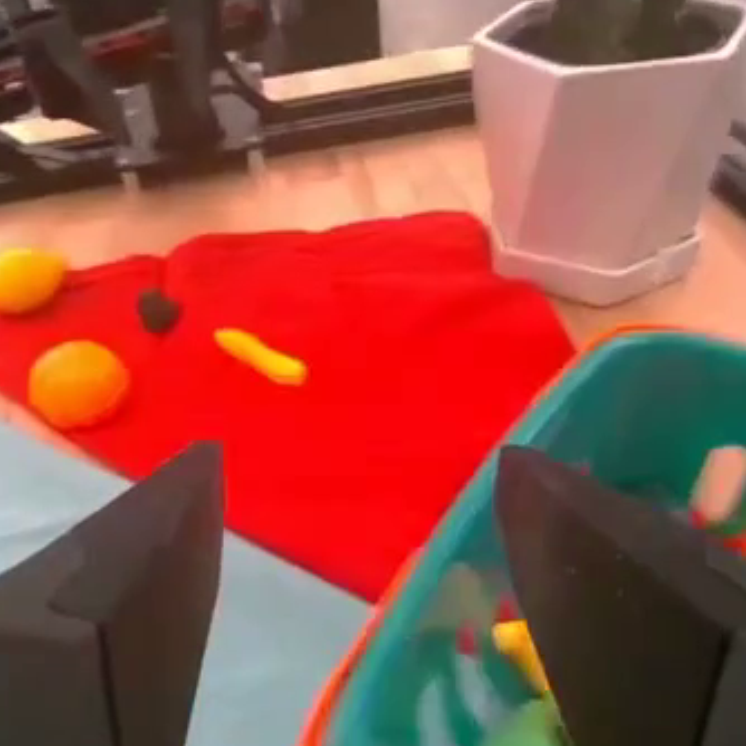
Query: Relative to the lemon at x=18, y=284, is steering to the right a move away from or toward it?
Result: Away from
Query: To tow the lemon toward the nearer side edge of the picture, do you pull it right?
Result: No
